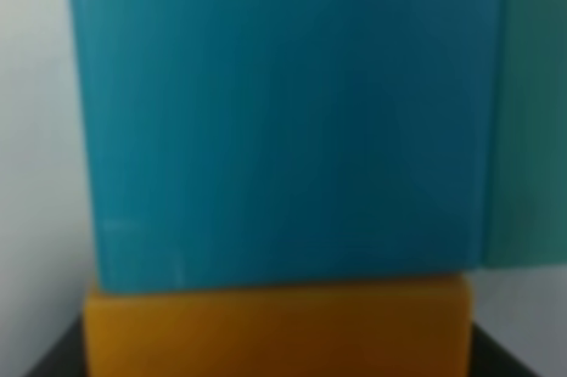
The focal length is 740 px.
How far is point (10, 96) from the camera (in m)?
0.109
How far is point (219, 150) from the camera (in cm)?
8.2
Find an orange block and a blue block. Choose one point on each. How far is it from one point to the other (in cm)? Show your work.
Orange block: pixel (278, 358), depth ≈ 8.9 cm
Blue block: pixel (285, 83), depth ≈ 8.0 cm
Difference across the image ≈ 3.2 cm
Depth difference = 8.9 − 8.0 = 0.9 cm
Total distance = √(difference across the image² + depth difference²) = √(3.2² + 0.9²) = 3.3 cm
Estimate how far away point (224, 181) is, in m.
0.083
